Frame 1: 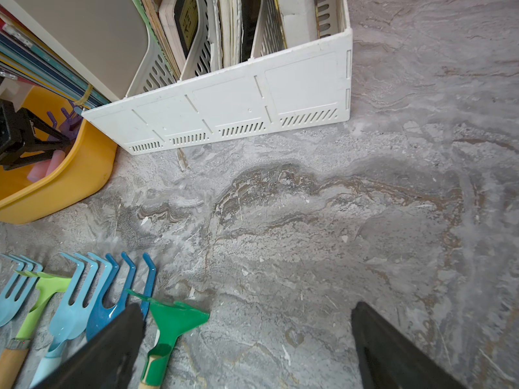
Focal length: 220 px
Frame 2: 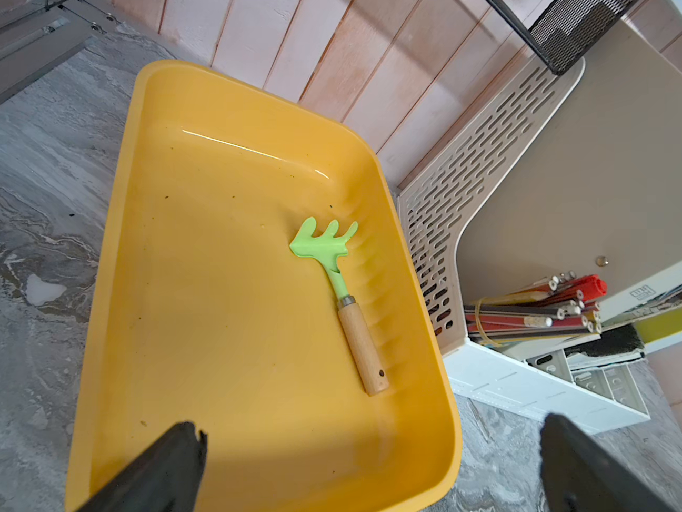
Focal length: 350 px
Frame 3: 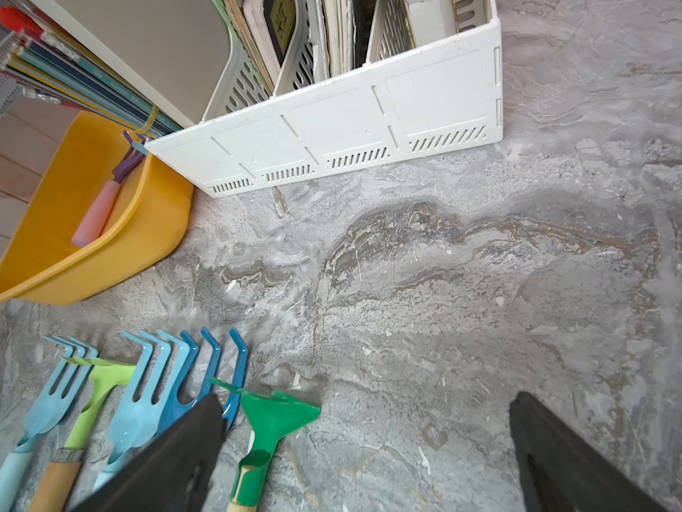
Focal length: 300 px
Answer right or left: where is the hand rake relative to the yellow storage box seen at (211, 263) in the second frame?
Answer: right
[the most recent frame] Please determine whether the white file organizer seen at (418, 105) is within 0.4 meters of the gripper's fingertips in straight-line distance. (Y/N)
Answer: Y
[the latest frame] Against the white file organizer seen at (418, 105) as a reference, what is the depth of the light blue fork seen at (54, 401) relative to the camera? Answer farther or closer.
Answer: farther
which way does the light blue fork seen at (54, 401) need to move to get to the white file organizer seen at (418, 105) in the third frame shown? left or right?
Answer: right
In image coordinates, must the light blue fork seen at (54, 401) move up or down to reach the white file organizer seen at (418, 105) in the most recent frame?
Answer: up
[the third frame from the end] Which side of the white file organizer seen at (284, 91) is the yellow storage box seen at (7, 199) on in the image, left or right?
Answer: left
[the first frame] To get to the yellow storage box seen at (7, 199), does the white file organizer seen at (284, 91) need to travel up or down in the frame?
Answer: down
